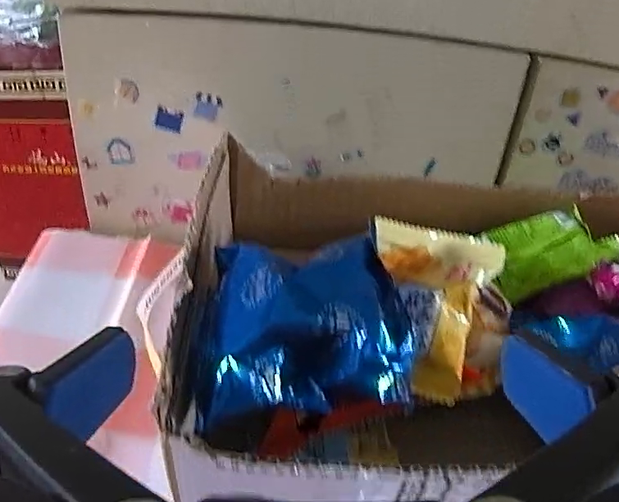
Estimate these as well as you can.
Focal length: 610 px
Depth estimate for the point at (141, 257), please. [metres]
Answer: 0.379 m
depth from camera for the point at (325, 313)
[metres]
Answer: 0.214 m
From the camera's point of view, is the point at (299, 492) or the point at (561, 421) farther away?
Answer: The point at (299, 492)
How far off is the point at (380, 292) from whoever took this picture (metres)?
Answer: 0.239 m
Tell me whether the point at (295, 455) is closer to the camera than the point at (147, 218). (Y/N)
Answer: Y
